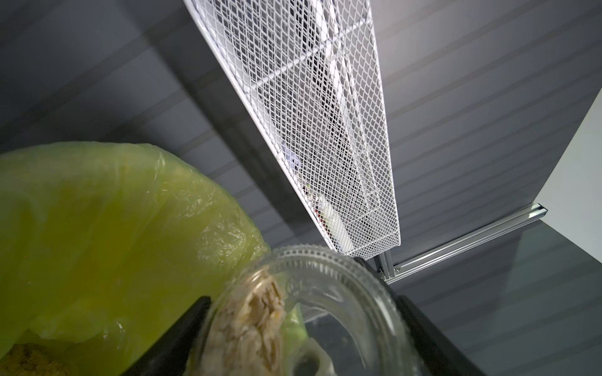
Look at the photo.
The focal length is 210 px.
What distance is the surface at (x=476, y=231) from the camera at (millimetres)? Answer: 664mm
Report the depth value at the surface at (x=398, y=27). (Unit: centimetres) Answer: 26.9cm
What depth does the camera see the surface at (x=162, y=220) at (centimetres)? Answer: 17.2cm
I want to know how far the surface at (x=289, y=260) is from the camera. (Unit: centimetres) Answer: 8.3cm
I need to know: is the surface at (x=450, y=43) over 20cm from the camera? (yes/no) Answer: yes
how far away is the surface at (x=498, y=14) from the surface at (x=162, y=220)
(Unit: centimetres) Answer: 46.3cm
